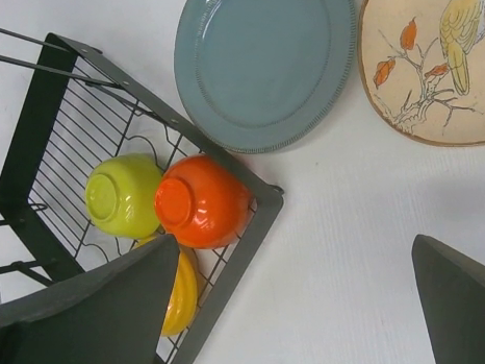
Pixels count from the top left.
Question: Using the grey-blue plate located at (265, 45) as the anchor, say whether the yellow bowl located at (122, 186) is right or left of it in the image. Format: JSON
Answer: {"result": "left"}

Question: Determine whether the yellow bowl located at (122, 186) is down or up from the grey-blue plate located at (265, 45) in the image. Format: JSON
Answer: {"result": "down"}

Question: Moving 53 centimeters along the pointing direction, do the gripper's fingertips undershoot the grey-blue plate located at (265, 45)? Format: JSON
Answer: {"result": false}

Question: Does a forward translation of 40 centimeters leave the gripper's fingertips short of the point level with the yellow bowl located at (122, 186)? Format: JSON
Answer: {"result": false}

